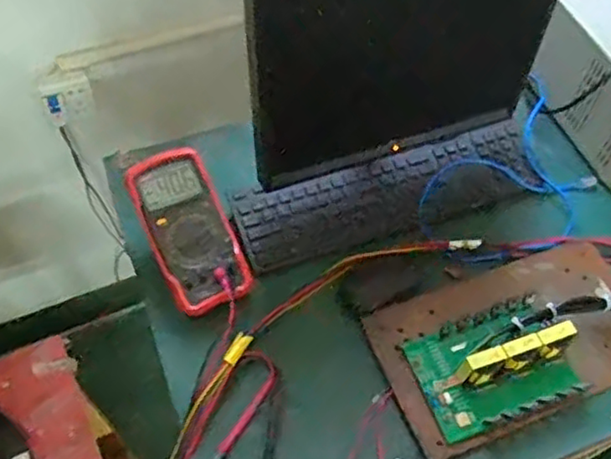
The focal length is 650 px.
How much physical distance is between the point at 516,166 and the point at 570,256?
0.147m

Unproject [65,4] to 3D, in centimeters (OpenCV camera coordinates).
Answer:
(-44.1, -41.3, 118.6)

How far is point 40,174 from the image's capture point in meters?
1.315

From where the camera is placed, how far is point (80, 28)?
47.74 inches

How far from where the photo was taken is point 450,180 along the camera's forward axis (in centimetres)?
91.1

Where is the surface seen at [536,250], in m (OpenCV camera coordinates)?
(0.314, 0.028, 0.877)

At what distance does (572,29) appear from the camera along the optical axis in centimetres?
90.4

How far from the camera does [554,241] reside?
0.884 m

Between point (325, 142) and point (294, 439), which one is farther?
point (325, 142)

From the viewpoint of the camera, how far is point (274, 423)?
73.3 centimetres

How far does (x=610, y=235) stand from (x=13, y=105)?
3.413ft

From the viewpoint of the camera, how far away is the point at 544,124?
0.999 m

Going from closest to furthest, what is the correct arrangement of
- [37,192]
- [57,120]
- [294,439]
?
[294,439]
[57,120]
[37,192]

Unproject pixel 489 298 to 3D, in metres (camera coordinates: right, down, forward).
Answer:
(0.231, 0.087, 0.813)

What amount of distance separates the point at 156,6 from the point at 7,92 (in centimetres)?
32.8

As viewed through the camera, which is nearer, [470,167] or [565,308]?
[565,308]

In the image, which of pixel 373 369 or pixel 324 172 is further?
pixel 324 172

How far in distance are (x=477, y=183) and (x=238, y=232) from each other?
1.138 ft

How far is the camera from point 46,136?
4.110 ft

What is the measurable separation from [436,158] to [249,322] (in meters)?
0.349

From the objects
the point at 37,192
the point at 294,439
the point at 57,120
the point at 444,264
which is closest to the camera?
the point at 294,439

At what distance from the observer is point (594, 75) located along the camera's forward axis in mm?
881

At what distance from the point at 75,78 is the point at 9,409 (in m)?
0.505
